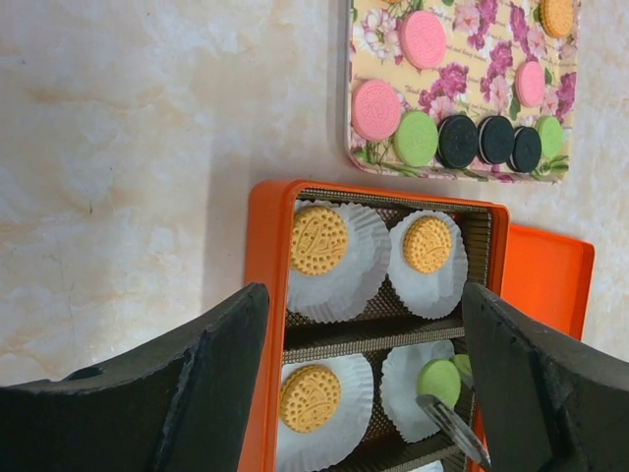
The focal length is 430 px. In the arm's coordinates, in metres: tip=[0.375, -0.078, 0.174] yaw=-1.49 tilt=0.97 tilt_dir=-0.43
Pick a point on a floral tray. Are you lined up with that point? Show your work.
Floral tray: at (496, 36)
Going straight down, the gripper lands at: (224, 252)
Error right in the picture ~ 0.253 m
Error up in the picture ~ 0.191 m
Picture right, in the arm's axes = (cos(yaw), sin(yaw)) = (cos(-1.49), sin(-1.49)) = (0.081, -0.997)
Picture up, in the arm's axes = (-sin(yaw), cos(yaw)) = (0.997, 0.081)
Move = error right * picture right + error up * picture up = 0.253 * (0.081, -0.997) + 0.191 * (0.997, 0.081) = (0.211, -0.237) m
New position = tip + move = (0.375, -0.078) + (0.211, -0.237) = (0.586, -0.315) m
Distance to move = sqrt(0.211**2 + (-0.237)**2) = 0.317 m
Lined up (within 0.02 m)? 0.317 >= 0.02, so no
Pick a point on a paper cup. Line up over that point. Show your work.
Paper cup: at (329, 297)
Going straight down, the gripper lands at: (224, 252)
Error right in the picture ~ 0.075 m
Error up in the picture ~ -0.037 m
Picture right, in the arm's axes = (cos(yaw), sin(yaw)) = (cos(-1.49), sin(-1.49)) = (0.081, -0.997)
Picture up, in the arm's axes = (-sin(yaw), cos(yaw)) = (0.997, 0.081)
Move = error right * picture right + error up * picture up = 0.075 * (0.081, -0.997) + (-0.037) * (0.997, 0.081) = (-0.031, -0.078) m
New position = tip + move = (0.375, -0.078) + (-0.031, -0.078) = (0.344, -0.156) m
Distance to move = sqrt((-0.031)**2 + (-0.078)**2) = 0.084 m
Already lined up (within 0.02 m)? 0.084 >= 0.02, so no
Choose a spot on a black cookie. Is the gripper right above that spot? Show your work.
Black cookie: at (459, 132)
Going straight down, the gripper lands at: (224, 252)
Error right in the picture ~ 0.197 m
Error up in the picture ~ 0.095 m
Picture right, in the arm's axes = (cos(yaw), sin(yaw)) = (cos(-1.49), sin(-1.49)) = (0.081, -0.997)
Picture up, in the arm's axes = (-sin(yaw), cos(yaw)) = (0.997, 0.081)
Move = error right * picture right + error up * picture up = 0.197 * (0.081, -0.997) + 0.095 * (0.997, 0.081) = (0.111, -0.189) m
New position = tip + move = (0.375, -0.078) + (0.111, -0.189) = (0.486, -0.267) m
Distance to move = sqrt(0.111**2 + (-0.189)**2) = 0.219 m
Lined up (within 0.02 m)? 0.219 >= 0.02, so no
